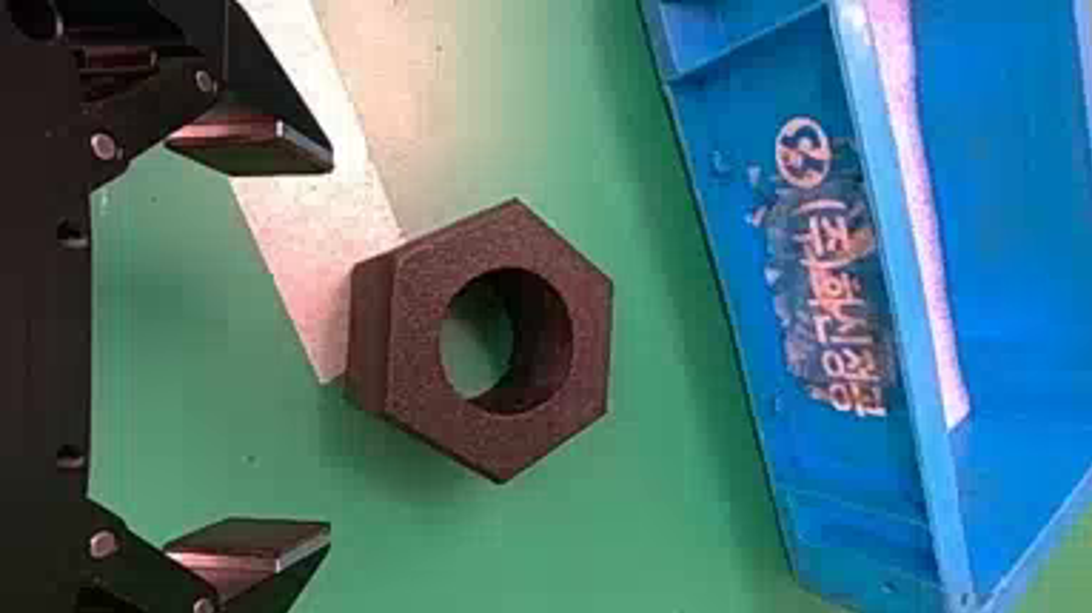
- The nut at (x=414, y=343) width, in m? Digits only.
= 0.097
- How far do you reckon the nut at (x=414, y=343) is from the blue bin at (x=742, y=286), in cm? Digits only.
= 18.3
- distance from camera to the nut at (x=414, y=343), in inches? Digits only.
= 7.5
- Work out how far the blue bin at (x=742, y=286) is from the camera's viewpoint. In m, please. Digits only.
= 0.317
